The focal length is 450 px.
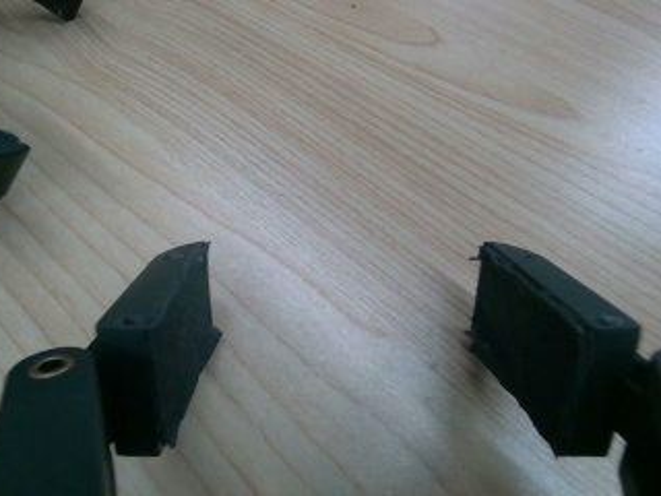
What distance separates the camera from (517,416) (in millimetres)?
98

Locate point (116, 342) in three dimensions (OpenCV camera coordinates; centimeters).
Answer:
(-2.9, 1.3, 6.0)

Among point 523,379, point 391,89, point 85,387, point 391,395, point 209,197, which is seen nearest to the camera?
point 85,387

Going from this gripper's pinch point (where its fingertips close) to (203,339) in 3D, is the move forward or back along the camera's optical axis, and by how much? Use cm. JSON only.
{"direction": "back", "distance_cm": 3.0}

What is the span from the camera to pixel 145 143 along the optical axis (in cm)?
12.7

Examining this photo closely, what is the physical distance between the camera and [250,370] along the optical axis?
0.10 m

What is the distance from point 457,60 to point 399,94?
0.03m

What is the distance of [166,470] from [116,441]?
3.0 centimetres

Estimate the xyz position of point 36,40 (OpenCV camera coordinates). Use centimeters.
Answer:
(-10.0, -7.0, 14.5)

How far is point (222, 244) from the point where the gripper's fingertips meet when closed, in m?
0.03

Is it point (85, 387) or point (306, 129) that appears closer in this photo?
point (85, 387)

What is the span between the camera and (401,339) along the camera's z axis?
105 mm

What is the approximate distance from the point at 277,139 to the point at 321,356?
0.211 ft

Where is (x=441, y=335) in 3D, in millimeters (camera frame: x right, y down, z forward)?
(25, 20, 106)

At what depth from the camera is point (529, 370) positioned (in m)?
0.07

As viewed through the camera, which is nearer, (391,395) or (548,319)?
(548,319)

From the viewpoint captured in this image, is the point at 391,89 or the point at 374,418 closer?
the point at 374,418

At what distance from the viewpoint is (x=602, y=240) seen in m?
0.12

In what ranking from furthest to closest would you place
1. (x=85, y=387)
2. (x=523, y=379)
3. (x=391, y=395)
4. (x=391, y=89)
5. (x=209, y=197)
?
(x=391, y=89) → (x=209, y=197) → (x=391, y=395) → (x=523, y=379) → (x=85, y=387)

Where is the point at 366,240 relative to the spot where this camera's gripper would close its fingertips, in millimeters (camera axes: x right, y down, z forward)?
(6, -8, 4)

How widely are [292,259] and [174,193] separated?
0.04 m

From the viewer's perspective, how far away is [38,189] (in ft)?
0.39

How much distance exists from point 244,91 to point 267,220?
47 mm

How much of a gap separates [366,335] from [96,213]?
0.254ft

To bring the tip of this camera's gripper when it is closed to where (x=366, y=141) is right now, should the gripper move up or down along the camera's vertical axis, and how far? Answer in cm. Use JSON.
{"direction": "up", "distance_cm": 3.7}

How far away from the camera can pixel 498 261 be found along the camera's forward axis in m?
0.08

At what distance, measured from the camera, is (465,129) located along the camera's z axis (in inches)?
5.32
